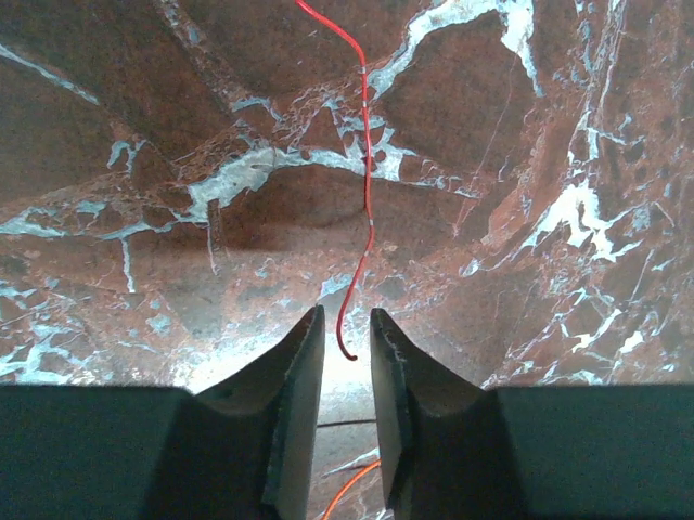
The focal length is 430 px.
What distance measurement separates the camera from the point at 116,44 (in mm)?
122

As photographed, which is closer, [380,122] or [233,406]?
[233,406]

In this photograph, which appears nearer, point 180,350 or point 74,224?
point 74,224

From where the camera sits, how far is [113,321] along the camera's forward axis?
0.488 ft

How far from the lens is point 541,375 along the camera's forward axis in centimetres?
26.0

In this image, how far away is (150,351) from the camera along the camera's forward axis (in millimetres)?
158

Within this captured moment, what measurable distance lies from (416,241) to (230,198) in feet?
0.271

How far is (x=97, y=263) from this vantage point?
0.140 metres

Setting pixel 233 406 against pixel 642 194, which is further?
pixel 642 194

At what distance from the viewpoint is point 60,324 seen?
142 millimetres

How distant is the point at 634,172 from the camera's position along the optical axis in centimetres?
23.0

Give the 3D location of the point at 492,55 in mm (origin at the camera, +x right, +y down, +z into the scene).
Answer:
(59, -84, 171)

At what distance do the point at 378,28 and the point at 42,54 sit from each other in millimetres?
105

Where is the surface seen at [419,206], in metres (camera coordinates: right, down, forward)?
(0.030, -0.024, 0.182)

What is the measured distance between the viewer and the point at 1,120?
4.65 inches

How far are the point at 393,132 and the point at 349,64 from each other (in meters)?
0.030

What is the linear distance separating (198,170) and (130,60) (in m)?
0.037
